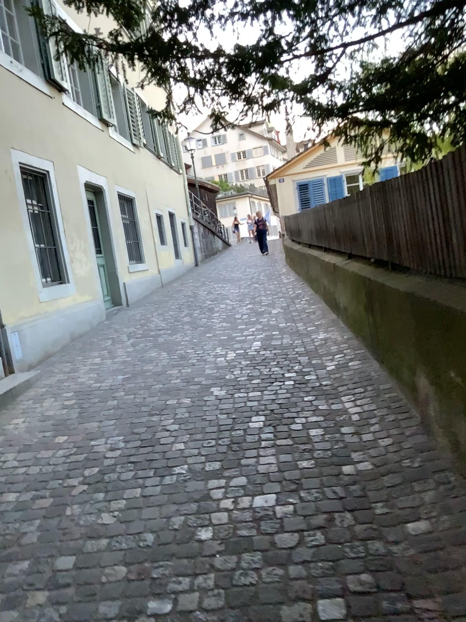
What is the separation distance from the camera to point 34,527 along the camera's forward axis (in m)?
2.44

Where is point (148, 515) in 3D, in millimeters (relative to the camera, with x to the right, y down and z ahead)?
(-396, 995, 2445)

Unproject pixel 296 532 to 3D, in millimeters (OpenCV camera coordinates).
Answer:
(271, 960, 2182)

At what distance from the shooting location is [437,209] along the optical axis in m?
2.67

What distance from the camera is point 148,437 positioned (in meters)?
3.34

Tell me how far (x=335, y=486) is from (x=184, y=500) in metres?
0.74

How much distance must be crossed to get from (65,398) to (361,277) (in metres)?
2.65

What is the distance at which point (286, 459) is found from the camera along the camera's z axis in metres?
2.83

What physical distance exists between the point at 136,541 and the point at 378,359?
2.48 metres

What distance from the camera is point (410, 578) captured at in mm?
1836

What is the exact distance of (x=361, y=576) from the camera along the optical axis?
1.88 m

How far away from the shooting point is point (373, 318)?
4047 millimetres

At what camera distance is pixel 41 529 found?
7.91 feet

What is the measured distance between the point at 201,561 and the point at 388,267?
2511 mm

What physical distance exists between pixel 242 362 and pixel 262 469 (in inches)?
82.2

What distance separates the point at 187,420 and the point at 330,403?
3.24ft

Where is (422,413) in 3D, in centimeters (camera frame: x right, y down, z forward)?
(105, 60, 286)

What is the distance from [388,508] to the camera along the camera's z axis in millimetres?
2250
